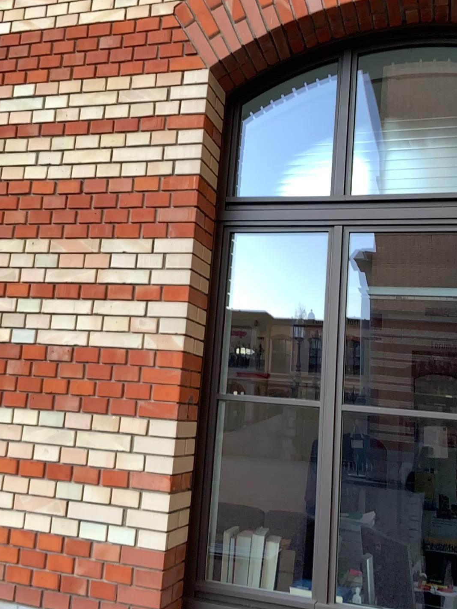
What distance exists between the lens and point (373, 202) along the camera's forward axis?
2963mm

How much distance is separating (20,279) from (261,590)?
5.83 ft

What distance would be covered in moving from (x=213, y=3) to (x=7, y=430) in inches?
84.1

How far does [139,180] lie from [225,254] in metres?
0.54

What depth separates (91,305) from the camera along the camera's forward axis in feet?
9.82

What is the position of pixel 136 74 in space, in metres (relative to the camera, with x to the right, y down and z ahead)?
(-0.43, -1.08, 3.13)

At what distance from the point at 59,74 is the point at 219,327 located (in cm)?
146

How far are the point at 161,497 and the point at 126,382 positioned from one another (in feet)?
1.61

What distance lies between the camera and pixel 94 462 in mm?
2870

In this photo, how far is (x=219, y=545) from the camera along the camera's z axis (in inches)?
129

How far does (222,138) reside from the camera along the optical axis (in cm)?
315

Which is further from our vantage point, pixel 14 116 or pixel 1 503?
pixel 14 116

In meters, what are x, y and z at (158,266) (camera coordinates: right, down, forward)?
(-0.30, -0.16, 2.92)

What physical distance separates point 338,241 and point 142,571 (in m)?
1.58

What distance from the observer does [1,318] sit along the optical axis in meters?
3.13

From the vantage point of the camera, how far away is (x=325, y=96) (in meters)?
3.70

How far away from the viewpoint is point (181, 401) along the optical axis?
9.31 ft

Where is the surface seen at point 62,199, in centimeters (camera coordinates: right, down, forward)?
(-77, -49, 313)

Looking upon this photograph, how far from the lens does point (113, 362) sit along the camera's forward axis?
2.92m

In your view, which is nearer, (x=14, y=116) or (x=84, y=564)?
(x=84, y=564)

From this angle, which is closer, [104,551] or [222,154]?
[104,551]
